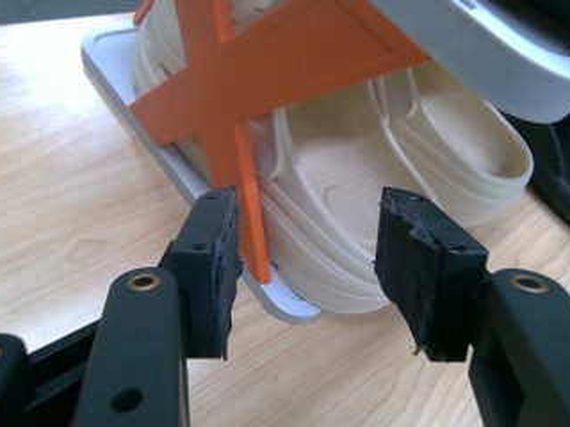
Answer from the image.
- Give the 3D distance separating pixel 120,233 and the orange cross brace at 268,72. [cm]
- 12.9 cm.
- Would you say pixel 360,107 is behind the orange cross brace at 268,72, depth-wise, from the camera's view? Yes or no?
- Yes.
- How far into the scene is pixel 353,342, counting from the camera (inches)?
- 8.8 in.
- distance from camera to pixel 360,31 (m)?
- 0.109 m.
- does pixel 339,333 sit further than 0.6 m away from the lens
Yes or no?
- No.
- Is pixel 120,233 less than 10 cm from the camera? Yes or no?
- No.
